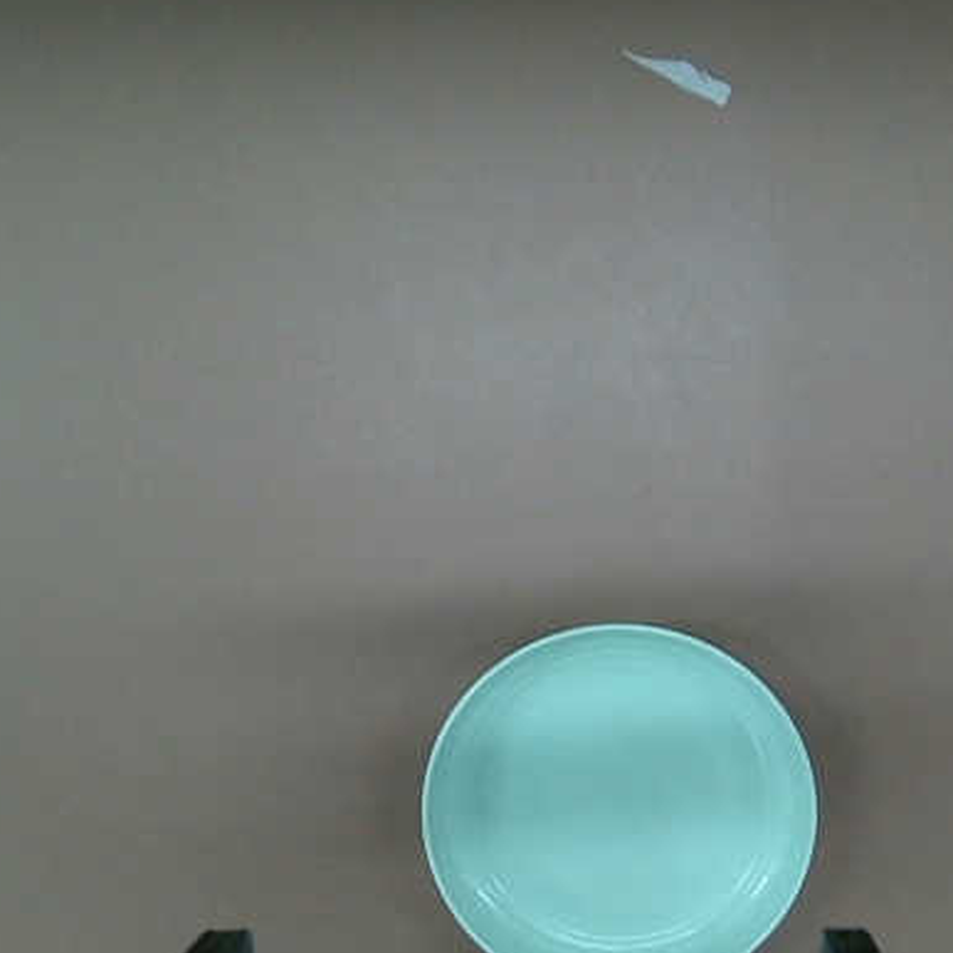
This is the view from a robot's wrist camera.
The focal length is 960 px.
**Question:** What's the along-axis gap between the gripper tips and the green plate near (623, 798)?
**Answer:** 32.7 centimeters

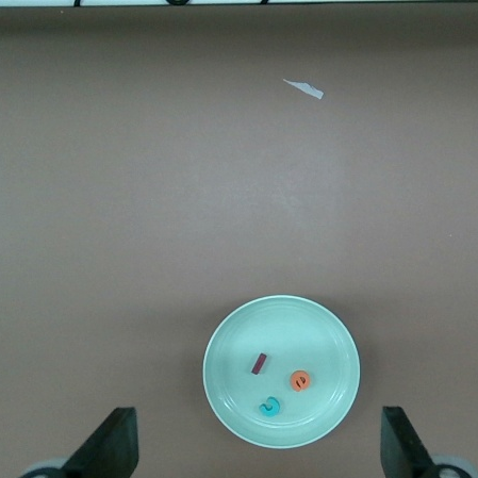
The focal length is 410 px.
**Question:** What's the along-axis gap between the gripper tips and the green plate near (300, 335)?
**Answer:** 36.6 centimeters

